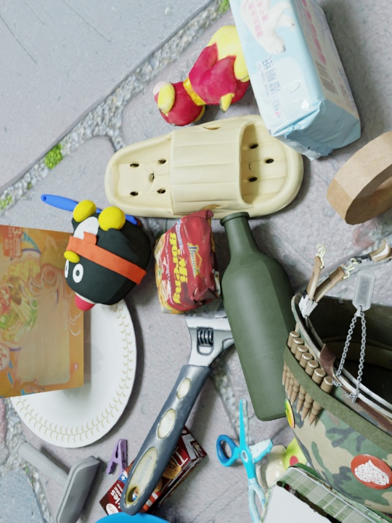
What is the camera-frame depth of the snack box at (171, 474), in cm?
76.6
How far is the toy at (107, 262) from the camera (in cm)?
76.8
